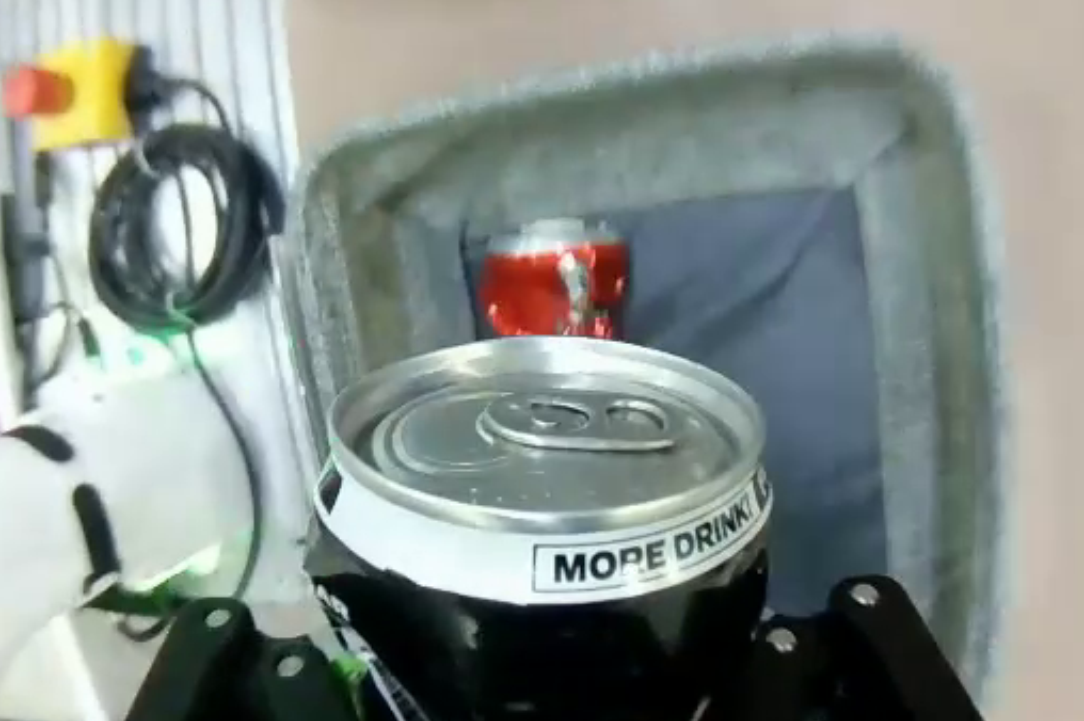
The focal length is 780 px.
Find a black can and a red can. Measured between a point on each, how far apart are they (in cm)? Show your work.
Black can: pixel (549, 504), depth ~ 10.0 cm
Red can: pixel (553, 282), depth ~ 26.0 cm
Offset in the image plane ~ 4.3 cm
Depth offset = 26.0 - 10.0 = 16.0 cm
Distance = sqrt(offset in the image plane**2 + depth offset**2) = sqrt(4.3**2 + 16.0**2) = 16.6 cm
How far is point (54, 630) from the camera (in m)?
0.541
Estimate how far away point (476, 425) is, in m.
0.122
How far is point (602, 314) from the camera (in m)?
0.265
